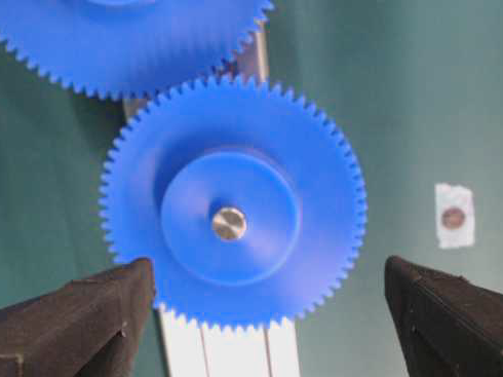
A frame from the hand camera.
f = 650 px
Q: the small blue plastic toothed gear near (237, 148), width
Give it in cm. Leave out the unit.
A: 10.0
